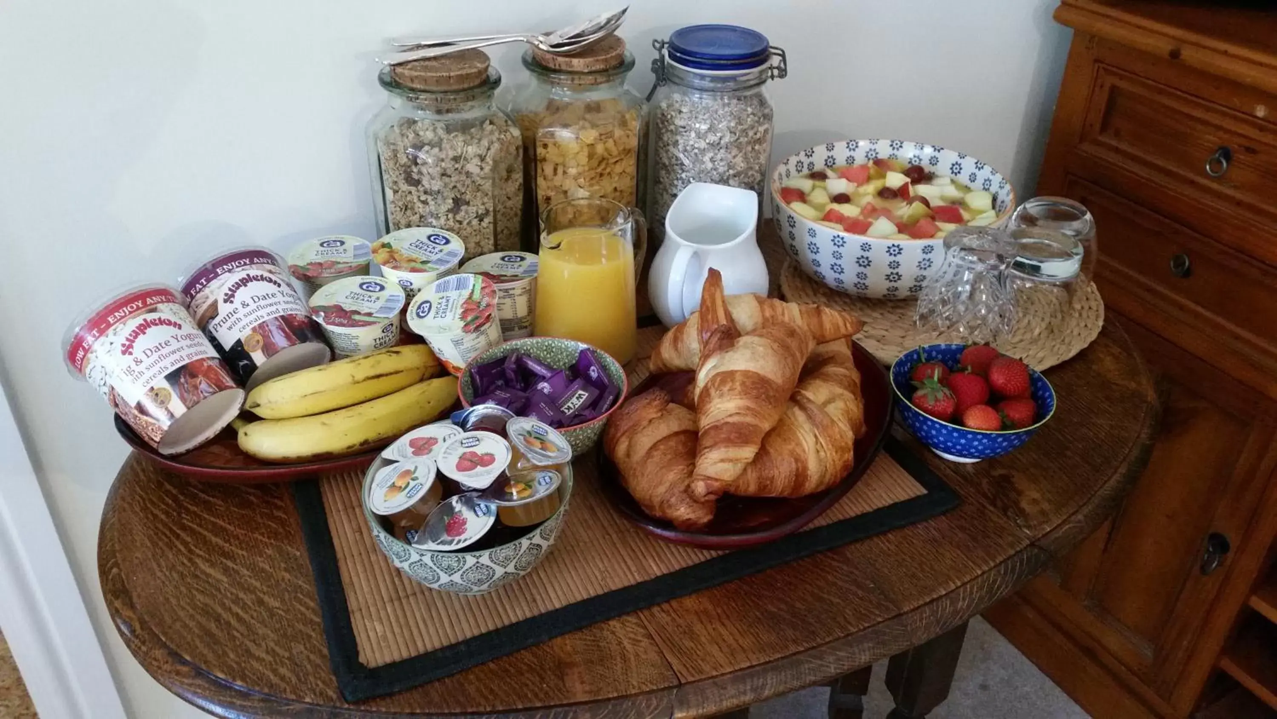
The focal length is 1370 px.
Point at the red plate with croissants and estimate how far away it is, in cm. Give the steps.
Pixel: (746, 423)
Endpoints: (616, 504), (863, 349)
Apparent span = sqrt((863 - 616)^2 + (504 - 349)^2) = 292 px
Physical span ≈ 20.4 cm
Depth = focal length * physical span / apparent span = 1370 * 20.4 / 292 = 95.7 cm
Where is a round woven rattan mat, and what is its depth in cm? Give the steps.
Pixel: (906, 336)
Endpoints: (785, 298), (1095, 336)
Apparent span = sqrt((1095 - 785)^2 + (336 - 298)^2) = 312 px
Physical span ≈ 26.7 cm
Depth = focal length * physical span / apparent span = 1370 * 26.7 / 312 = 117.2 cm
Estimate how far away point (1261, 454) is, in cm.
134.3
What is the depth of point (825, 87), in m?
1.355
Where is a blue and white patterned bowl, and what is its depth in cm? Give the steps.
Pixel: (876, 252)
Endpoints: (784, 244), (1009, 183)
Apparent span = sqrt((1009 - 784)^2 + (244 - 183)^2) = 233 px
Physical span ≈ 19.7 cm
Depth = focal length * physical span / apparent span = 1370 * 19.7 / 233 = 115.8 cm
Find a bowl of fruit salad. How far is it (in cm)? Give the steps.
Pixel: (881, 211)
Endpoints: (777, 224), (1014, 196)
Apparent span = sqrt((1014 - 777)^2 + (224 - 196)^2) = 239 px
Physical span ≈ 20.7 cm
Depth = focal length * physical span / apparent span = 1370 * 20.7 / 239 = 118.7 cm
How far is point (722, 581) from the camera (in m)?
0.915
